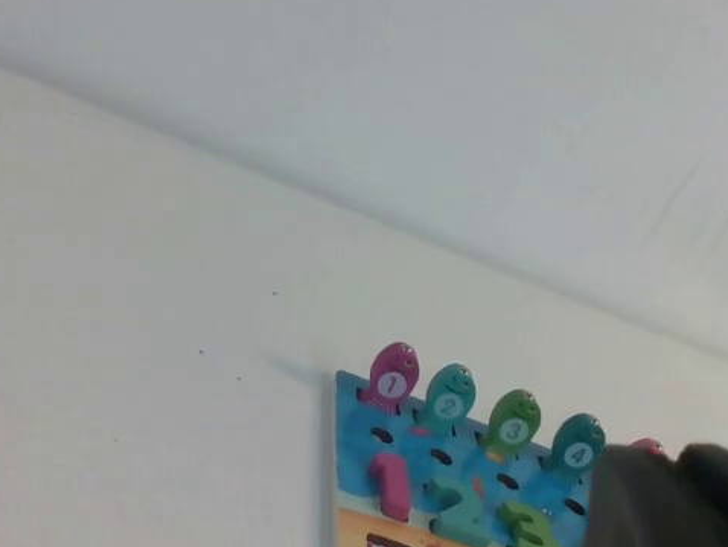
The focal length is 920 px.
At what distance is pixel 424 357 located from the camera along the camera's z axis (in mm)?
577

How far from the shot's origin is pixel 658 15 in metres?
0.732

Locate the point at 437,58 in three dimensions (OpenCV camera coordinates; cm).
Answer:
(5.7, -16.6, 73.3)

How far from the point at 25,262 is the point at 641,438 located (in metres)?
0.397

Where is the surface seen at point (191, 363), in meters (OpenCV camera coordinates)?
(-0.085, 0.044, 0.450)

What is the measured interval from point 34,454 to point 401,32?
0.479 meters

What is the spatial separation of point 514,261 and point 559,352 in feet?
0.465

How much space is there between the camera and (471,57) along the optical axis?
73.4 cm

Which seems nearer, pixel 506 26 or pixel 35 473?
pixel 35 473

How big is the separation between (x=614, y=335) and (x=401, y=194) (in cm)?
21.4

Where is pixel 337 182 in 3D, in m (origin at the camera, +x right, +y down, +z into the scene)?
(-0.022, -0.075, 0.768)

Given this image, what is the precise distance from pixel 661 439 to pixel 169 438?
1.208 ft

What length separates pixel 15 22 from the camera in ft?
2.261

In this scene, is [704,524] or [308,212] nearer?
[704,524]

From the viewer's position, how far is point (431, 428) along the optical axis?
19.20 inches

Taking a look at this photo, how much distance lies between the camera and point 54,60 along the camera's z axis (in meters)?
0.706

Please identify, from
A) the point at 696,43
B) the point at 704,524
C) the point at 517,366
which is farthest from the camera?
the point at 696,43

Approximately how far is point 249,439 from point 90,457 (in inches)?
3.15

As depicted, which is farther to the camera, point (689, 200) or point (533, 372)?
point (689, 200)

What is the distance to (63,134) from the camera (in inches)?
25.54

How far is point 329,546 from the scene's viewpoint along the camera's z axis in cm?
37.0

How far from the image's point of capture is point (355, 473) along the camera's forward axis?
16.43 inches

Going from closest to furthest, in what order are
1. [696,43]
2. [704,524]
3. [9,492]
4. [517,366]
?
[704,524] → [9,492] → [517,366] → [696,43]
